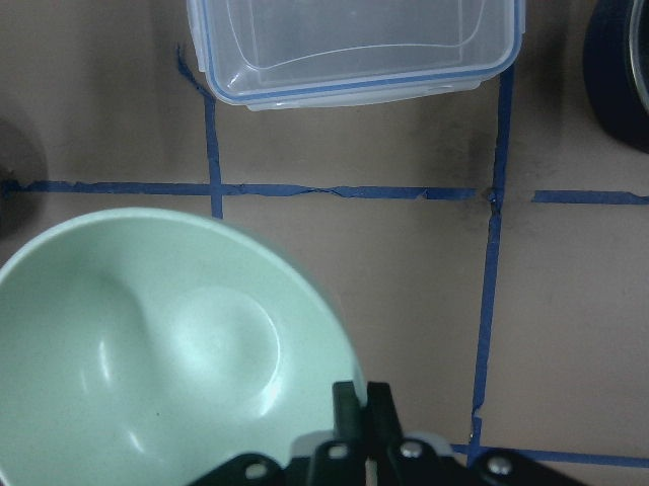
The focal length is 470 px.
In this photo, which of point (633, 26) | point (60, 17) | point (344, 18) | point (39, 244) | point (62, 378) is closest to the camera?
point (39, 244)

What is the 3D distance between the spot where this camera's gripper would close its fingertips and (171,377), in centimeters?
9.4

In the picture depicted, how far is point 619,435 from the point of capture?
0.413 meters

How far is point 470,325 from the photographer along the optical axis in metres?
0.407

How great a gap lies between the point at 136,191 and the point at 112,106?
7.5 cm

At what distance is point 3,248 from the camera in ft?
1.473

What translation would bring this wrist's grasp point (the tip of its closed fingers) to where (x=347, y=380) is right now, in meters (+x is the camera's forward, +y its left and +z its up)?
(0.002, 0.005, 0.012)

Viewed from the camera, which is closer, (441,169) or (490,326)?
(441,169)

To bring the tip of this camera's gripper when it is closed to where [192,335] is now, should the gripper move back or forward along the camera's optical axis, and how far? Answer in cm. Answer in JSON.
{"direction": "forward", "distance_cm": 4.6}

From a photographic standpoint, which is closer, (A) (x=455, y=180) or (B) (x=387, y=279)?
(A) (x=455, y=180)

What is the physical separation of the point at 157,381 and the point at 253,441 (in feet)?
0.163

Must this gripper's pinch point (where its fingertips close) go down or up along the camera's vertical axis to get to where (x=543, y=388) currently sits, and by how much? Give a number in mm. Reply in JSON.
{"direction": "down", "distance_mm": 71}

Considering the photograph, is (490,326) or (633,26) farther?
(490,326)

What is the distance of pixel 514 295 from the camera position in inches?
15.59

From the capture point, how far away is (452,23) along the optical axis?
0.353 metres

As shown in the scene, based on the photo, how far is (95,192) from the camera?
1.390 ft

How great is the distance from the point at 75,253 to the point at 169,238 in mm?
32

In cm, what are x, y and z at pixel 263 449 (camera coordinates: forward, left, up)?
(20.2, 2.9, -9.0)

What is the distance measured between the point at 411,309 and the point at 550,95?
204mm

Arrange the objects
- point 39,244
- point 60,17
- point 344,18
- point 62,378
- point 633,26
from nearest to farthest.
point 39,244
point 62,378
point 633,26
point 344,18
point 60,17

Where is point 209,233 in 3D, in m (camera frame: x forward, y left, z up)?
(0.174, 0.045, 0.002)

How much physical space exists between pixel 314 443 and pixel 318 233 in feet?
0.933

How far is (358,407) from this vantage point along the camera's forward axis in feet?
0.457

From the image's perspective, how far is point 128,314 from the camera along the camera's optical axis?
198 millimetres

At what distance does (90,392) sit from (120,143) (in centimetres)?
27.7

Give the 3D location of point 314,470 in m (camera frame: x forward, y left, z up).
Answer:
(0.106, 0.004, -0.052)

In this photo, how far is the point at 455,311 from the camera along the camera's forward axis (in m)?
0.406
